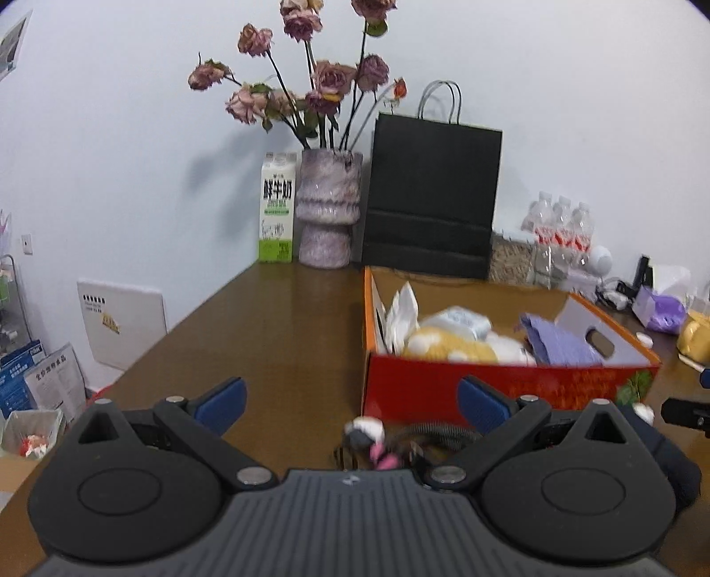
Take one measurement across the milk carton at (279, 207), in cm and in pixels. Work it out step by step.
Physical size ≈ 7.3 cm
Edge pixels: (259, 206), (294, 208)
Apparent size = √((294 - 259)² + (208 - 206)²) = 35 px
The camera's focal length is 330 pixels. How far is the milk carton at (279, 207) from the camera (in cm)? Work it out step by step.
Distance = focal length × physical size / apparent size = 330 × 7.3 / 35 = 68.8 cm
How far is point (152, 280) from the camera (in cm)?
85.4
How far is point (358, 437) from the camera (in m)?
0.227
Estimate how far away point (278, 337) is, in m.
0.393
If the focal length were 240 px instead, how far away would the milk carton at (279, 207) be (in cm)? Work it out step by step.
Distance = focal length × physical size / apparent size = 240 × 7.3 / 35 = 50.1 cm
